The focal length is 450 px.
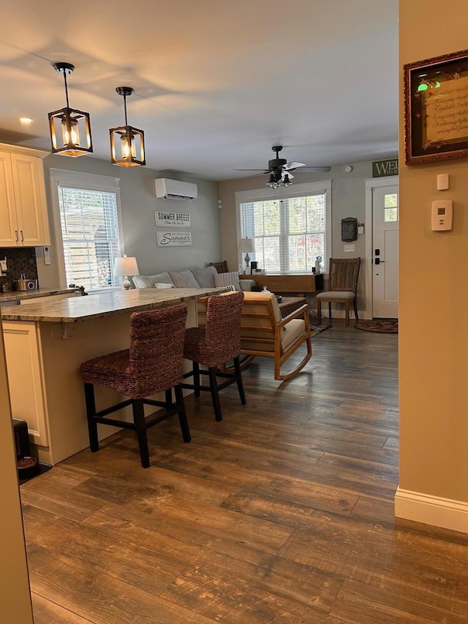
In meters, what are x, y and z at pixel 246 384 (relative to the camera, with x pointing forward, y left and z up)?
(4.14, -0.12, -0.67)

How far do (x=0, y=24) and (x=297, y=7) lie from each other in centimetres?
167

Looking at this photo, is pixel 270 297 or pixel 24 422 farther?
pixel 270 297

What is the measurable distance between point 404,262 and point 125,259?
432cm

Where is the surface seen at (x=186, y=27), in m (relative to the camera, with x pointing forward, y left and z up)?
(2.63, 0.28, 1.69)

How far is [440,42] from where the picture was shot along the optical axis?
1.73 metres

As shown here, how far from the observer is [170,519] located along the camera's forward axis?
81.9 inches

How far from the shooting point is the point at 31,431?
2716 mm

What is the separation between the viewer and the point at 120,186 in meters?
6.18

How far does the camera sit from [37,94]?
3.54 m

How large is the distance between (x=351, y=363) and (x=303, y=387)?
92 cm

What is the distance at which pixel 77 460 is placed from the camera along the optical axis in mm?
2734

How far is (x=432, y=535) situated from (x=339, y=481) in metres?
0.55

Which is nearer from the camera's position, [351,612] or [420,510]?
[351,612]

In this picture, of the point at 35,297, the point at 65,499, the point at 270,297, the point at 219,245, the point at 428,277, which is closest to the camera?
the point at 428,277

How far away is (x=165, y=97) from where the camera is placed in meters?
3.75

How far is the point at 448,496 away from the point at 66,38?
3221 mm

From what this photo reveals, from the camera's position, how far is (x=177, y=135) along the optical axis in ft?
16.2

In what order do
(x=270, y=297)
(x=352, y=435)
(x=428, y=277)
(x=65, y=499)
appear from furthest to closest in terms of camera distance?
(x=270, y=297), (x=352, y=435), (x=65, y=499), (x=428, y=277)

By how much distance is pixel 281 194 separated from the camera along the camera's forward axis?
7753 millimetres

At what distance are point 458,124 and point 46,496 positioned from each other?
8.45 feet

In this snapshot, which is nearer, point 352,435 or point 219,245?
point 352,435

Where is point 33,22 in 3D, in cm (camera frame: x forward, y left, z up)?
(250, 113, 163)
